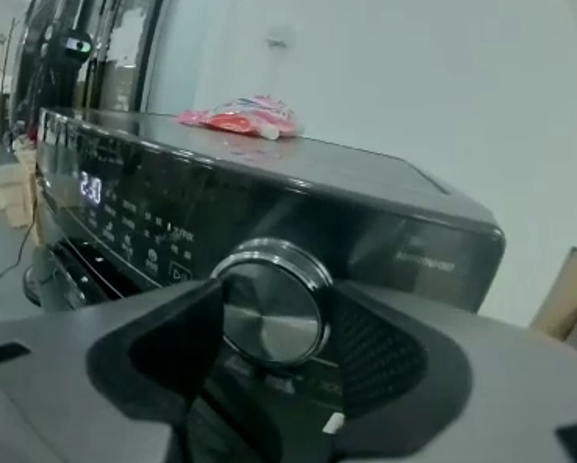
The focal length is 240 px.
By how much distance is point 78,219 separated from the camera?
153 mm

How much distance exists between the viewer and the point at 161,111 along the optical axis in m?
1.48

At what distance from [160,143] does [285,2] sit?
0.99m

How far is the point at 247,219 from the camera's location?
11.0cm

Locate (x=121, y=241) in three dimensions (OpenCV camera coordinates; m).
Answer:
(-0.110, 0.012, 0.139)

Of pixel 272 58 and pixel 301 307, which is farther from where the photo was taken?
pixel 272 58

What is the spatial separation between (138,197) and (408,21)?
930 millimetres

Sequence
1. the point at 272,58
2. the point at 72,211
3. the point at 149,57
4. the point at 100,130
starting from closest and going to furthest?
the point at 100,130 < the point at 72,211 < the point at 272,58 < the point at 149,57

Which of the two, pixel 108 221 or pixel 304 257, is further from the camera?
pixel 108 221

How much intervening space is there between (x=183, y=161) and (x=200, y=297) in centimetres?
6.8

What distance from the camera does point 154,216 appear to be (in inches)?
4.91

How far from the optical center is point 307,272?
0.10 metres

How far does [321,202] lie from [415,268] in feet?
0.17

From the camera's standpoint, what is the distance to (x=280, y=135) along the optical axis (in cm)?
34.4

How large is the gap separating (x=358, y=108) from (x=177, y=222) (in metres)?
0.78

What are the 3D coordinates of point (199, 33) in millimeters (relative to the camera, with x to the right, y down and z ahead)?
(-606, -1284, 1135)

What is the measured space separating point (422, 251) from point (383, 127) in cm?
75.2

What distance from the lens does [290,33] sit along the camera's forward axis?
2.263ft

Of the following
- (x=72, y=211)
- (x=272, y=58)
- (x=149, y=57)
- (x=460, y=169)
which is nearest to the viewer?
(x=72, y=211)

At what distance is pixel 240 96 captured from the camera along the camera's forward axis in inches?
33.84

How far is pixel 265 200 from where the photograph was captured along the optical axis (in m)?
0.11

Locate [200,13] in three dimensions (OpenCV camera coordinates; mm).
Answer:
(-604, -1437, 1080)
